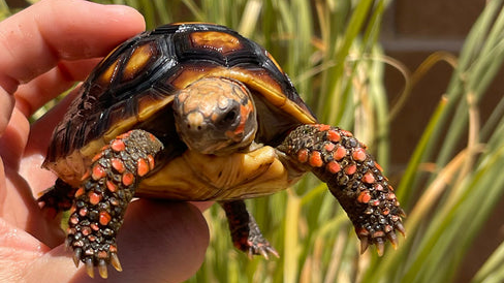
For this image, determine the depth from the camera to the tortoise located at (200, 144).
about 11.5 inches
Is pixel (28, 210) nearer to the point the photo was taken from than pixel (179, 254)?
nope
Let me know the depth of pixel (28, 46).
about 14.1 inches
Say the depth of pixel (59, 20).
about 14.0 inches
